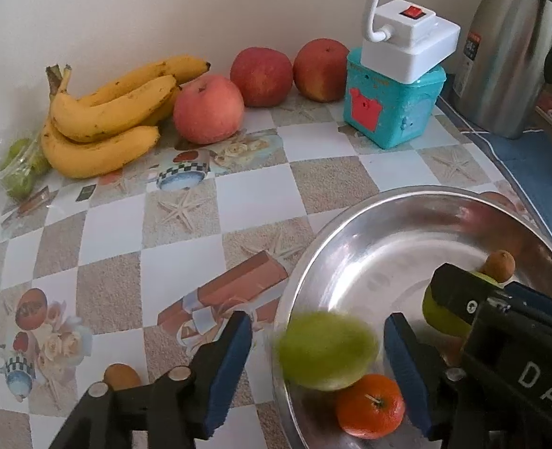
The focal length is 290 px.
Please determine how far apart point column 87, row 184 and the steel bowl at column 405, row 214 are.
311 mm
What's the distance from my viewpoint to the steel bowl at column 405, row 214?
192 mm
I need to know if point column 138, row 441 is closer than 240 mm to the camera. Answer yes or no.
yes
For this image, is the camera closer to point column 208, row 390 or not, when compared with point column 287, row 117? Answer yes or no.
yes
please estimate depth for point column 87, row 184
269 mm
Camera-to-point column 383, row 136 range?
258 mm
